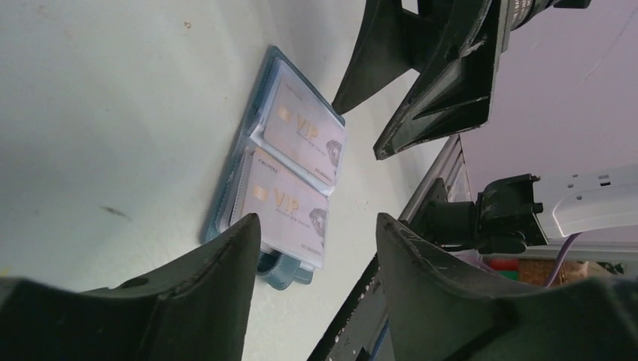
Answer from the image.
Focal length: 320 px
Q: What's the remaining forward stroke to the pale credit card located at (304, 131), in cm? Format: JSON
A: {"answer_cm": 10.8}
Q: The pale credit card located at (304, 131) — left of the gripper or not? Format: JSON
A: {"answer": true}
